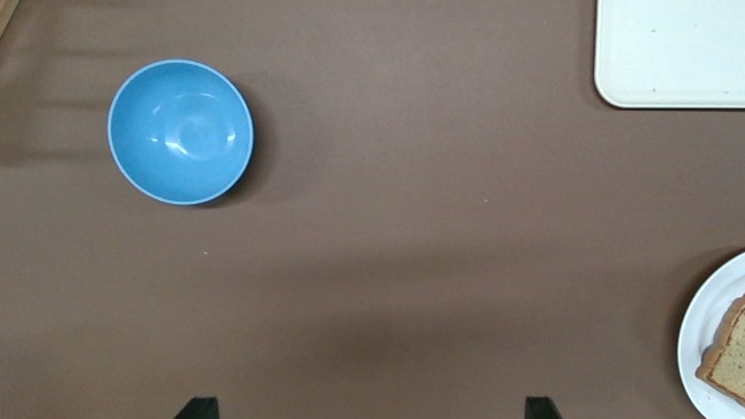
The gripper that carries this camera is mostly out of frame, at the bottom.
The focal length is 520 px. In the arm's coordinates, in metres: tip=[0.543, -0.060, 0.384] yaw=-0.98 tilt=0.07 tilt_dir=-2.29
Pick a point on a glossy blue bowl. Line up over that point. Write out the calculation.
Glossy blue bowl: pixel (180, 127)
Spot straight below the gripper: (389, 214)
Gap right in the image ≈ -0.206 m
Gap up in the image ≈ 0.096 m
Image right, in the arm's axes = (cos(yaw), sin(yaw)) = (cos(-0.98), sin(-0.98)) = (0.557, -0.830)
Image up, in the arm's axes = (-sin(yaw), cos(yaw)) = (0.830, 0.557)
Move = gap right × image right + gap up × image up = -0.206 × (0.557, -0.830) + 0.096 × (0.830, 0.557) = (-0.035, 0.224) m
Target = tip + move = (0.543, -0.060) + (-0.035, 0.224) = (0.508, 0.164) m
Distance to move = √((-0.035)² + 0.224²) = 0.227 m
Lined up already (within 0.02 m)? 0.227 ≥ 0.02, so no
